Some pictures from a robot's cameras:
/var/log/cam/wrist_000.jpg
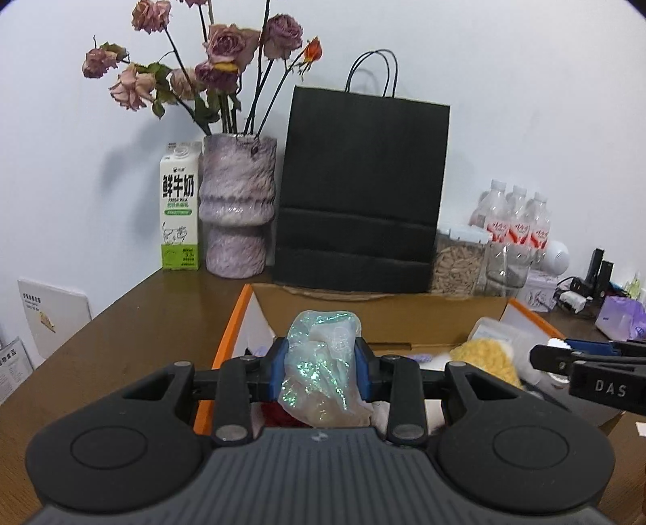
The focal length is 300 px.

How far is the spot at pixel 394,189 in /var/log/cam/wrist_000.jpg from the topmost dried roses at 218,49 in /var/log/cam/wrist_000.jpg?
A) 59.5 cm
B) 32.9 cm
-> B)
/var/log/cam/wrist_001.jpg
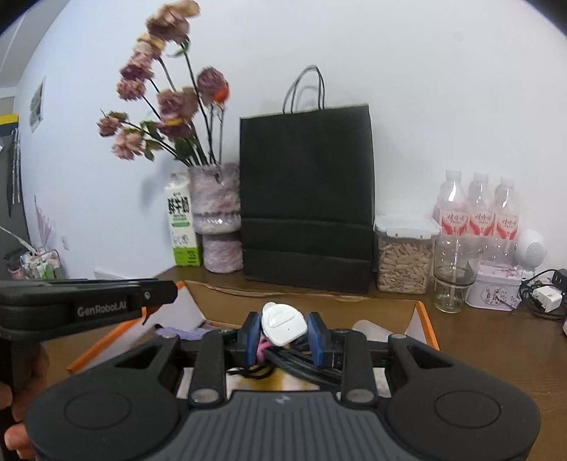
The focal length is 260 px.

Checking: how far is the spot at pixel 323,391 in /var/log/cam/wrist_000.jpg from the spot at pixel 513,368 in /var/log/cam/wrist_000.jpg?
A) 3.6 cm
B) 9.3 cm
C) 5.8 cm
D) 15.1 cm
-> D)
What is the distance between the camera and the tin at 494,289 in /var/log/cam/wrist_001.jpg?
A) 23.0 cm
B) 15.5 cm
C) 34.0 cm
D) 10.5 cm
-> C)
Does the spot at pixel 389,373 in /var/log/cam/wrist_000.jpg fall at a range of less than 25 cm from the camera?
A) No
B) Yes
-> B)
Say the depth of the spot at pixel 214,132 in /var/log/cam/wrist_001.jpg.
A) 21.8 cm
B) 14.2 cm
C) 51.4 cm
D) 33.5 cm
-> C)
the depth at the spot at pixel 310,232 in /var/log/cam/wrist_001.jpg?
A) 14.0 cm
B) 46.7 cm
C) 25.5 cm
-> B)
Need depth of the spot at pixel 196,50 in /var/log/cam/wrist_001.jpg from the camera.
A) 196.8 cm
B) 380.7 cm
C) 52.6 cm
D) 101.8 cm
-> C)
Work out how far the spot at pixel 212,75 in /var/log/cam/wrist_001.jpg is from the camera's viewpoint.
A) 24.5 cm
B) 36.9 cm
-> B)
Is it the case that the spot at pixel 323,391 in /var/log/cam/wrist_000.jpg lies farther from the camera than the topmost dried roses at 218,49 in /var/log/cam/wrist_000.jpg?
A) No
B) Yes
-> A)
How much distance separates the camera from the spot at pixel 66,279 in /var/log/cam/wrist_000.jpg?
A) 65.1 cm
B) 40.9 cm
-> A)
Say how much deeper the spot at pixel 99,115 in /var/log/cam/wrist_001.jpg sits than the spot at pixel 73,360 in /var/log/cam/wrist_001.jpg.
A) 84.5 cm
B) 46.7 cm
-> B)
